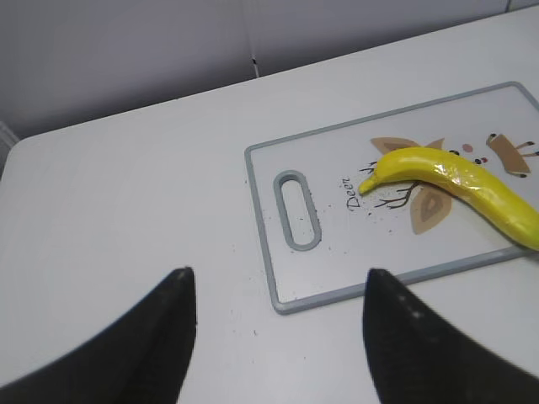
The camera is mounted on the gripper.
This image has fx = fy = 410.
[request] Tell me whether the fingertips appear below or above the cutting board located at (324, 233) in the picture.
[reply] Below.
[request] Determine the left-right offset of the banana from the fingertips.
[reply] Right 17.5 cm.
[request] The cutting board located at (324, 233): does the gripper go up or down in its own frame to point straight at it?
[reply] Down.
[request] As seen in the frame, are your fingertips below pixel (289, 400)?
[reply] No.
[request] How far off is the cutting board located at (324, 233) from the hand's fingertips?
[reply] 33.3 cm.
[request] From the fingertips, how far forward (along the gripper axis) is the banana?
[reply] 31.6 cm.
